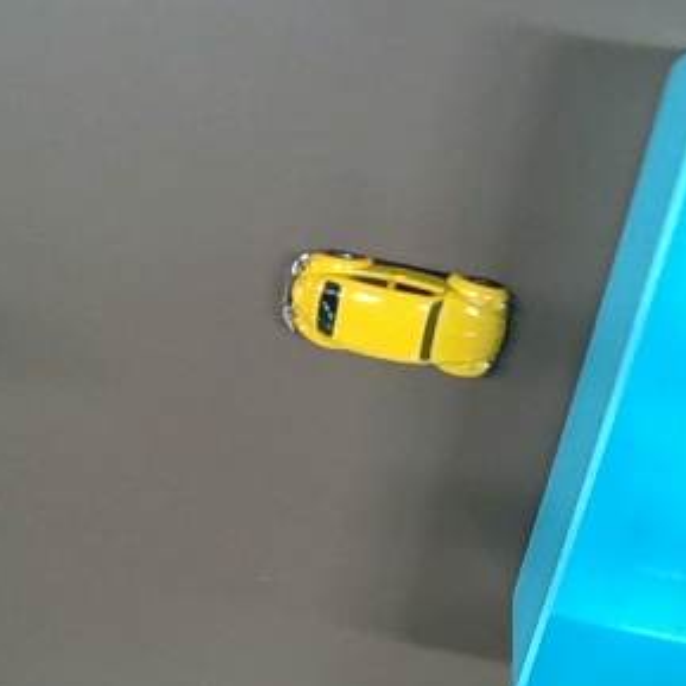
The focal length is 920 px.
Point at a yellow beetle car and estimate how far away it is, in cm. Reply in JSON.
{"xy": [347, 302], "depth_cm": 43.3}
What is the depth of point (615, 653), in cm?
49.8
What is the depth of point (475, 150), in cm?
43.3
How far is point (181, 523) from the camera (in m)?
0.517
